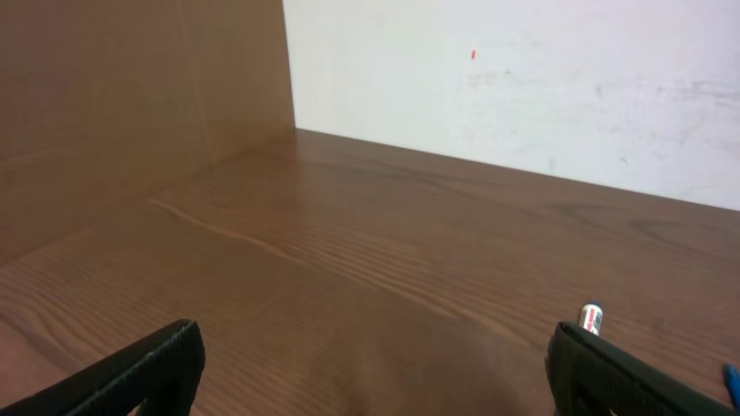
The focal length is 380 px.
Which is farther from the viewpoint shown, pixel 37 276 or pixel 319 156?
pixel 319 156

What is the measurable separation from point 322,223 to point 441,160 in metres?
0.268

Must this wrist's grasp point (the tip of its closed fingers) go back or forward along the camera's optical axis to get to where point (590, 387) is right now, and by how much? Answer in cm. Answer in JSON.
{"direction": "back", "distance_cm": 1.7}

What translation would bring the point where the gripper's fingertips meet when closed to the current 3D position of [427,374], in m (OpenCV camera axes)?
(0.042, 0.092, 0.188)

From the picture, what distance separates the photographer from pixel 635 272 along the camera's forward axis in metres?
0.384

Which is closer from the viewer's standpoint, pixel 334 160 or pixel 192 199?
pixel 192 199

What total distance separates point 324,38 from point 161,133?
0.320 m

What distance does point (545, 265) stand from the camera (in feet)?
1.293

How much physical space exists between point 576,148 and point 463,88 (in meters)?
0.191

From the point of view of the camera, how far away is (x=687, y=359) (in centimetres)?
29.2

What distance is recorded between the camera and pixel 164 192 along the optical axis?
0.547 m

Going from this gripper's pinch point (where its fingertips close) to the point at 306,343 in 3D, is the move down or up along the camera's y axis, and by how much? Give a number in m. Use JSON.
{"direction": "down", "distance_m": 0.078}

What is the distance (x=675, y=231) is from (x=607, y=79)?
0.695 ft

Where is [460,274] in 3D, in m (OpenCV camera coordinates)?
(0.089, 0.067, 0.382)

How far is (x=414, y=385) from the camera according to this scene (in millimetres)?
276

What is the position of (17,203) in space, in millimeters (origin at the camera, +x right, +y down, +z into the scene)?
(-394, -5, 413)

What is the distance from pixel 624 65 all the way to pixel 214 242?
556 millimetres

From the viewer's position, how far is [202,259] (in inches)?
16.00

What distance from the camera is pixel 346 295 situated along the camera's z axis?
35.8 cm

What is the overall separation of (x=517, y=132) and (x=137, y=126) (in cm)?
55.1

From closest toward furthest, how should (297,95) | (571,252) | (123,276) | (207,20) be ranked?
(123,276)
(571,252)
(207,20)
(297,95)

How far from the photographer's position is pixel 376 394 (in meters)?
0.270

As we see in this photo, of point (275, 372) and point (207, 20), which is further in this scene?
point (207, 20)

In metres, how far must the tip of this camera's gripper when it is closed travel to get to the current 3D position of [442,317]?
0.253

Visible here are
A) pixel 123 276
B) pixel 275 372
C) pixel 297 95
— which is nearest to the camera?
pixel 275 372

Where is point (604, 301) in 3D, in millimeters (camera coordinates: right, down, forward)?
(216, 86, 348)

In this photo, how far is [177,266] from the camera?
397mm
